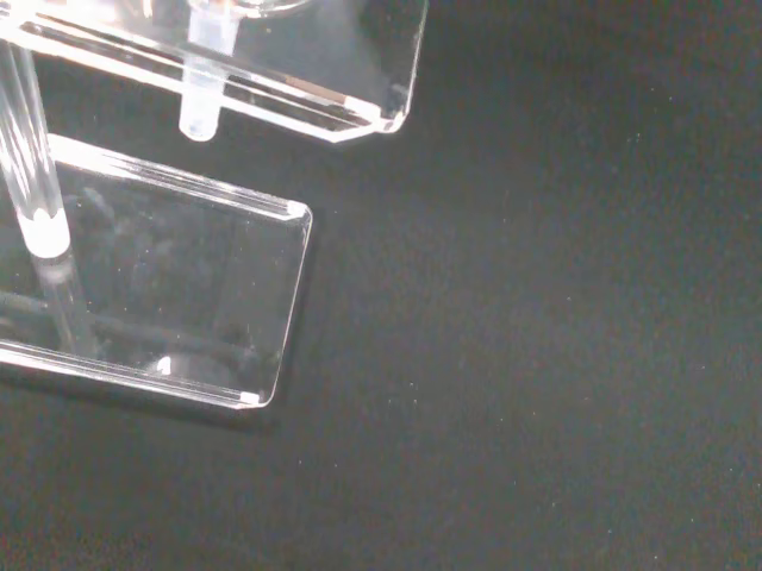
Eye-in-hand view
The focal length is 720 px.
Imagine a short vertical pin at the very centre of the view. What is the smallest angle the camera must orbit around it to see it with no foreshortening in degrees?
61
